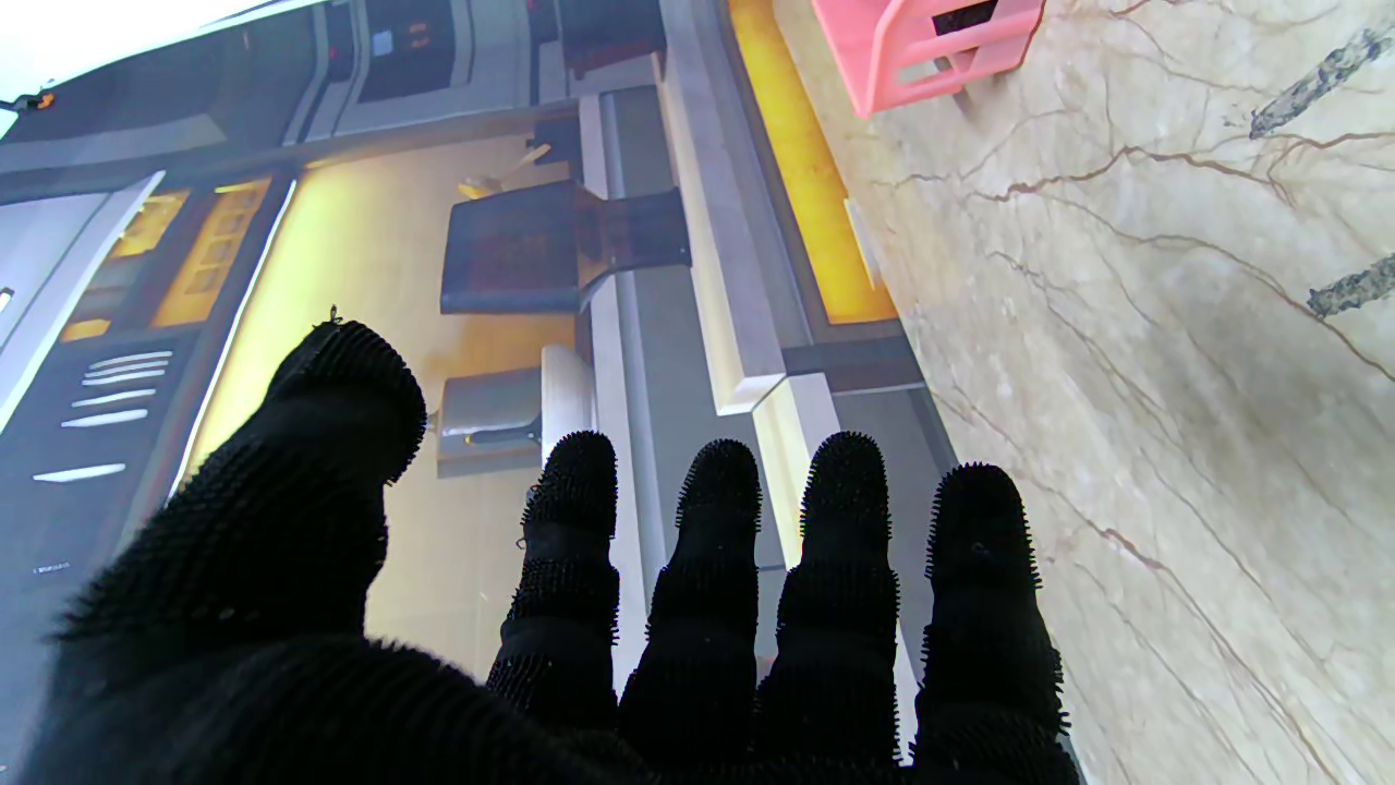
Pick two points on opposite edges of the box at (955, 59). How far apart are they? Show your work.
Real size ~ 8.8 cm
Edges: (835, 59), (1023, 59)
Size in the image = 1023 - 835 = 188 px
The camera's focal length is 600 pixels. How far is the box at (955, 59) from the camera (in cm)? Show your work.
Depth = focal length * real size / size in the image = 600 * 8.8 / 188 = 28.1 cm
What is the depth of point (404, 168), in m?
0.705
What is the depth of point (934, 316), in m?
0.467
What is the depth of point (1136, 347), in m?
0.248
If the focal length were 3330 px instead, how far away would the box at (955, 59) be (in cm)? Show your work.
Depth = focal length * real size / size in the image = 3330 * 8.8 / 188 = 155.9 cm
